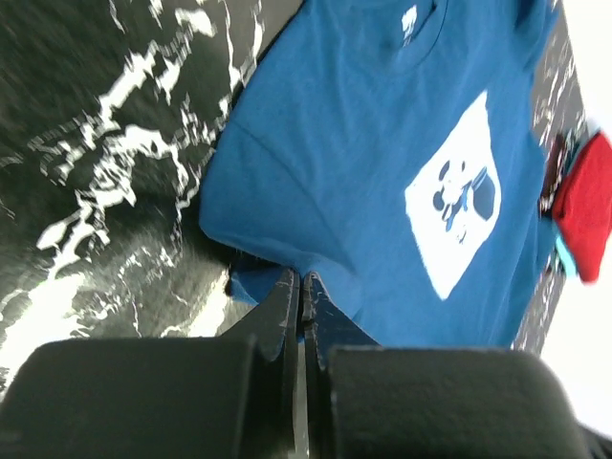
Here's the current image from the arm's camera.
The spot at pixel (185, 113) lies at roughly 8.6in from the camera.
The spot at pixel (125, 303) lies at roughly 8.4in from the camera.
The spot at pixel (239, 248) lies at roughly 9.5in from the camera.
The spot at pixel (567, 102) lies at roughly 25.3in from the camera.
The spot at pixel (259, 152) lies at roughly 9.8in from the camera.
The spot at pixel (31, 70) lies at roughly 6.7in from the camera.
